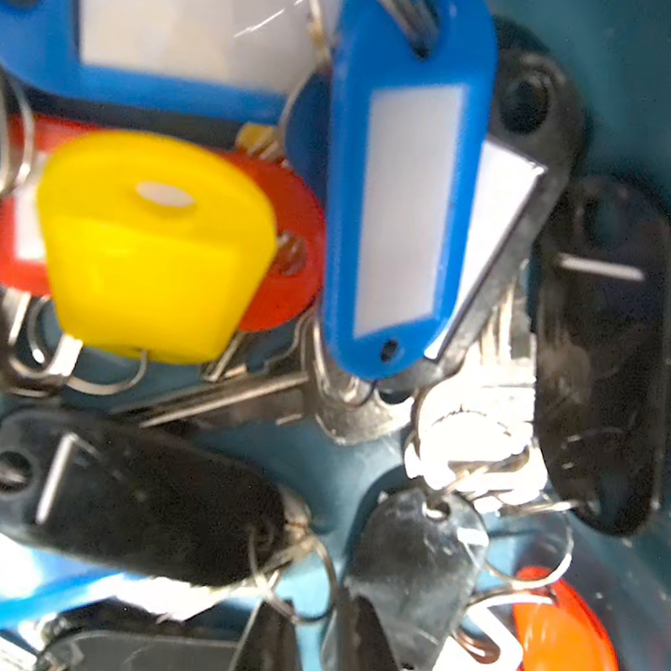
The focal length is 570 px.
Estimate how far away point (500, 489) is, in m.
0.097
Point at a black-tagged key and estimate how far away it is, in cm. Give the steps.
Location: (96, 489)
Opposite edges: (109, 566), (145, 428)
Size in pixels = sqrt((145 - 109)**2 + (566 - 428)**2) = 143 px
True size ~ 2.0 cm
Depth = focal length * true size / size in pixels = 570 * 2.0 / 143 = 8.0 cm
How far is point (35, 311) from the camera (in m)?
0.082
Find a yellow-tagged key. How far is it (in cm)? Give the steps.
Location: (153, 215)
Opposite edges: (39, 221), (264, 272)
Size in pixels = sqrt((264 - 39)**2 + (272 - 221)**2) = 231 px
True size ~ 2.6 cm
Depth = focal length * true size / size in pixels = 570 * 2.6 / 231 = 6.4 cm
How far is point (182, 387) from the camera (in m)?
0.089
